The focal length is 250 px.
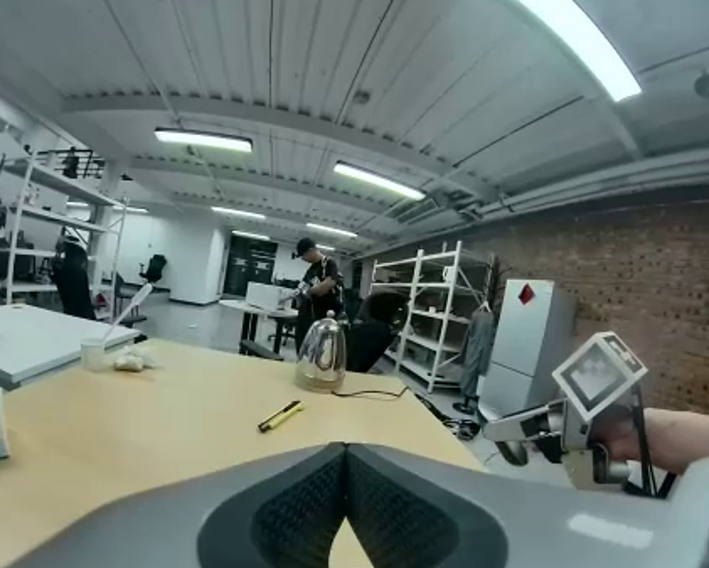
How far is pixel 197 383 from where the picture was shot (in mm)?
552

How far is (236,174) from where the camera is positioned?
3979 mm

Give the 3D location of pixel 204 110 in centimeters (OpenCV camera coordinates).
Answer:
(-150.3, -185.8, 218.8)

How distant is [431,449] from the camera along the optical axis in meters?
0.469

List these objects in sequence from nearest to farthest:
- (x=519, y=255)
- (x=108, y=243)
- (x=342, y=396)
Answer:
(x=342, y=396)
(x=519, y=255)
(x=108, y=243)

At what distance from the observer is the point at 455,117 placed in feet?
7.073

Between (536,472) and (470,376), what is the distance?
1.166 meters

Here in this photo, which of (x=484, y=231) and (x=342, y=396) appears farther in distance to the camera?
(x=484, y=231)

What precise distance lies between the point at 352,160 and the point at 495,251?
2262mm

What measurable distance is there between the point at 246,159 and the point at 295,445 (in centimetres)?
420.0

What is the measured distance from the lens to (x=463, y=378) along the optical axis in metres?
2.534

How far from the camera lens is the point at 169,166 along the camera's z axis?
11.941 feet

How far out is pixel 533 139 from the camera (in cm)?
207.9

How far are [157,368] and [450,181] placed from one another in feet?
10.864

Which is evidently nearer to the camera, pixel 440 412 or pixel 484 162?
pixel 440 412

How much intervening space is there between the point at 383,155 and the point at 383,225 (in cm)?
229.8

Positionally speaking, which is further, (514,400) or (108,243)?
(108,243)

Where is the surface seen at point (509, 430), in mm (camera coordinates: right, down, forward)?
(192, 171, 251)

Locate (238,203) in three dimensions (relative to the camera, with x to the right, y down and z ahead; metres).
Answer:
(-2.342, -1.707, 4.884)

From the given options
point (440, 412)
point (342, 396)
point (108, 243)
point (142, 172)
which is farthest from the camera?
point (142, 172)

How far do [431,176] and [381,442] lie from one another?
123.52 inches

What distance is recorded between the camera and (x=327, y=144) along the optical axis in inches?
118.74

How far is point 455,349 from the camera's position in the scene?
3251 millimetres
